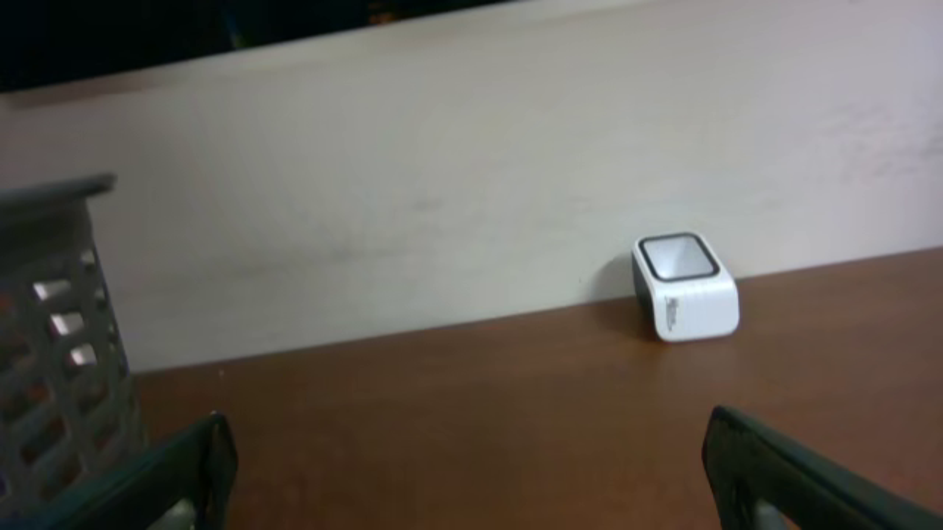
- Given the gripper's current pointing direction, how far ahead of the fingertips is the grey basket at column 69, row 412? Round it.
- ~4 inches
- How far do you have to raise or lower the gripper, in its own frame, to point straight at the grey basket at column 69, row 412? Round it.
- 4 inches down
